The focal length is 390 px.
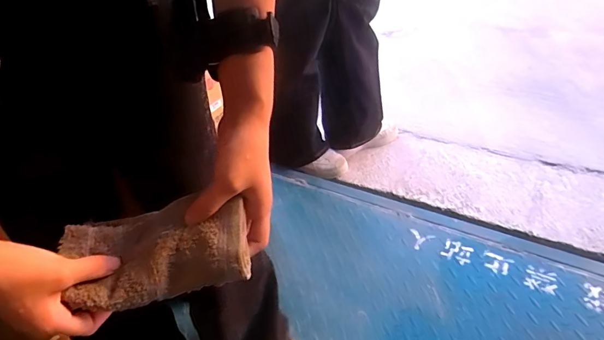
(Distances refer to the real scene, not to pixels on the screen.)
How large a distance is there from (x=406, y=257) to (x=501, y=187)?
0.434 metres

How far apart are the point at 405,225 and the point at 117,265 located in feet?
2.655

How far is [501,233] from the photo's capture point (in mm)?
986

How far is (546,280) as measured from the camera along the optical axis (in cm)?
85.1

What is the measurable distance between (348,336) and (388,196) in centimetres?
47.2

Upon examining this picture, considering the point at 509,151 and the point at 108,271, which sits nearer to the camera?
the point at 108,271

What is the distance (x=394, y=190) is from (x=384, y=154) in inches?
7.75

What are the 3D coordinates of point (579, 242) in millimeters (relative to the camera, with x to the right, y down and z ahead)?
(684, 178, 962)

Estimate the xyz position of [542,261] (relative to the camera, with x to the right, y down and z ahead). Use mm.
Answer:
(546, 206, 887)

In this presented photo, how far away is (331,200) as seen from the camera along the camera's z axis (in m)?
1.134

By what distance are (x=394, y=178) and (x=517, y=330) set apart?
1.843ft

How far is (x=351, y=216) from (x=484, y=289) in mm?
367

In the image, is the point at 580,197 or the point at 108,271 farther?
the point at 580,197

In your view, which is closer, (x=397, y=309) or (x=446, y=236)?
(x=397, y=309)

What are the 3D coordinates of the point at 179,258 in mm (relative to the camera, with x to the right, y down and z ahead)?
(-104, 75, 330)

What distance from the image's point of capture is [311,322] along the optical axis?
2.692 feet

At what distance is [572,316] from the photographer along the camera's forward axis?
2.558 feet

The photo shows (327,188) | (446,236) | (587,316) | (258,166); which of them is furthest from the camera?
(327,188)

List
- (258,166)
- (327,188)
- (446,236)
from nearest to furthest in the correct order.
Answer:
1. (258,166)
2. (446,236)
3. (327,188)

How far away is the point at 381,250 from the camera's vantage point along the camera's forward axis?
3.186 feet

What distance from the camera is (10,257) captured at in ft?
0.925

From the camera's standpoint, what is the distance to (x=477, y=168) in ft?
4.046

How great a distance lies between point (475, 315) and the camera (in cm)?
81.3
